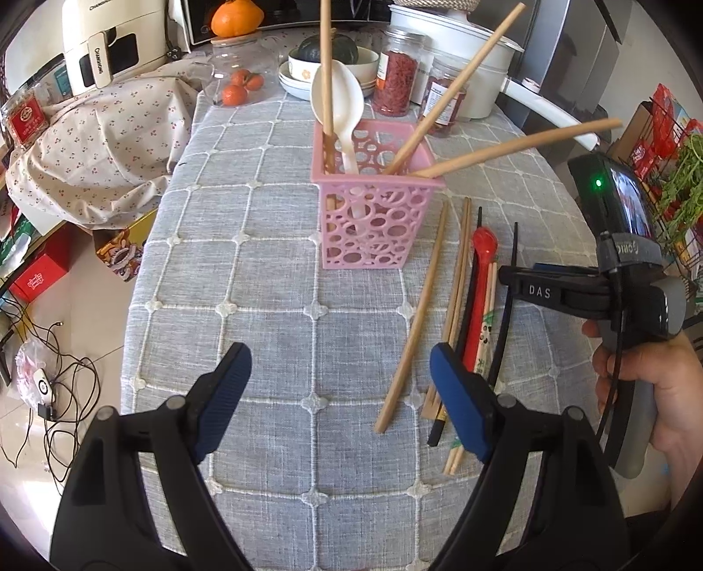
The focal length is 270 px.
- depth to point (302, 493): 13.5 cm.
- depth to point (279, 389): 17.3 cm.
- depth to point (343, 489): 13.9 cm.
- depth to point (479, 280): 22.3 cm.
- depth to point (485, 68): 27.4 cm.
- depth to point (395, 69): 29.2 cm.
